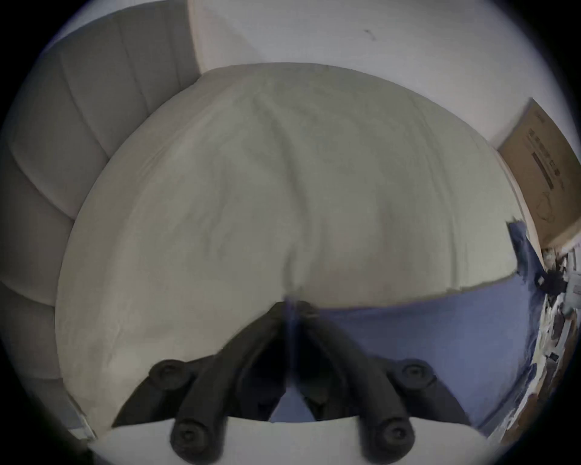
**Question:** Is it the surface at column 201, row 107 or the surface at column 321, row 178 that's farther from the camera? Use a full sentence.
**Answer:** Of the surface at column 201, row 107 and the surface at column 321, row 178, the camera is farther from the surface at column 201, row 107.

**Question:** Estimate the distance between the camera and the surface at column 247, row 340. Use centimeters. Use a full sentence.
**Answer:** From where the picture was taken, the surface at column 247, row 340 is about 6.8 centimeters away.

**Question:** Give the 3D distance separating the surface at column 201, row 107 and the surface at column 301, row 105. Use centimeters. Use a full sentence.
**Answer:** The straight-line distance between the surface at column 201, row 107 and the surface at column 301, row 105 is 19.0 centimeters.

**Question:** From the camera's point of view, how much farther is the surface at column 391, row 215 than the surface at column 404, row 332? Use centimeters. Use a full sentence.
**Answer:** In this image, the surface at column 391, row 215 is behind the surface at column 404, row 332 by roughly 3.4 centimeters.

**Question:** Which is closer: the surface at column 367, row 275, the surface at column 301, row 105? Use a full sentence.
**Answer:** Of the two, the surface at column 367, row 275 and the surface at column 301, row 105, the one nearest the camera is the surface at column 367, row 275.

**Question:** need distance the surface at column 404, row 332 to the surface at column 247, row 340
Use centimeters. Use a full sentence.
**Answer:** A string stretched from the surface at column 404, row 332 to the surface at column 247, row 340 would measure 12.9 centimeters.

